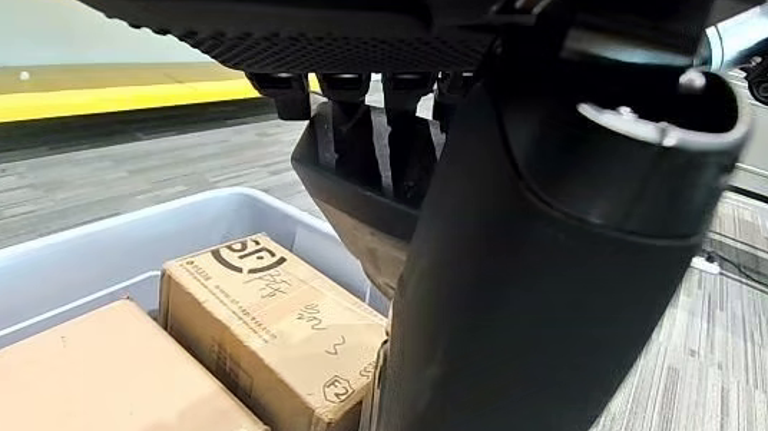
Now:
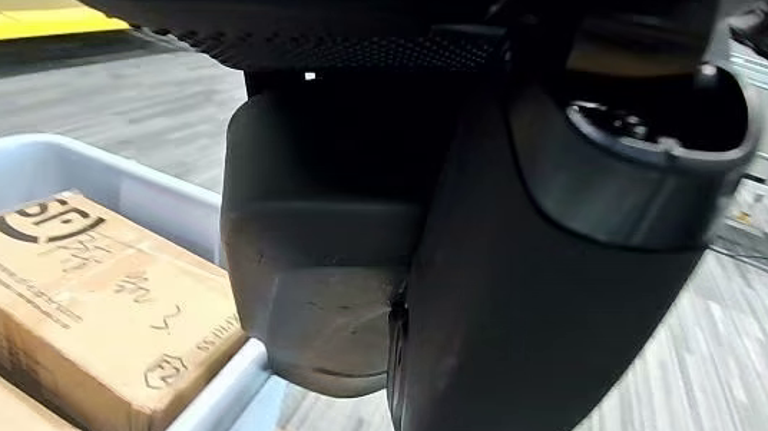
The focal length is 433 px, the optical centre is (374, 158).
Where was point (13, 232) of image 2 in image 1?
[225, 263]
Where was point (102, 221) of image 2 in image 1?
[284, 260]
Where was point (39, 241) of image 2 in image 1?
[243, 271]
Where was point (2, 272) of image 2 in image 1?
[221, 293]
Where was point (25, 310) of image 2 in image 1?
[237, 324]
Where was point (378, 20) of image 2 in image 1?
on the gripper
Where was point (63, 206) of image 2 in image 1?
[257, 246]
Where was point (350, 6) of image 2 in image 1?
on the gripper
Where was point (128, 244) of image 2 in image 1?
[303, 280]
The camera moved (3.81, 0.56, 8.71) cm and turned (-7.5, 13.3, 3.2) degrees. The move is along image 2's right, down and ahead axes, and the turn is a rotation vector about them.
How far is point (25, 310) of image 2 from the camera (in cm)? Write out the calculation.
Match in image 1: (237, 324)
Lens distortion: small
With the camera's turn undone = (237, 324) rotated by (7.5, -13.3, -3.2) degrees = (134, 286)
Disparity in x = 134 − 25 = 109 px
Pixels from centre = 134 − 374 = -240 px
Depth = (focal length × move right − pixels from centre × move ahead) ÷ disparity = (433 × 3.81 − (-240) × 8.71) ÷ 109 = (1649.73 − (-2090.4)) ÷ 109 = 3740.13 ÷ 109 = 34.3 cm
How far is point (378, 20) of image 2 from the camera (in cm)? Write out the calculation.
Match in image 1: it moves with the camera, so can't triangulate
Depth ≈ 6.1 cm
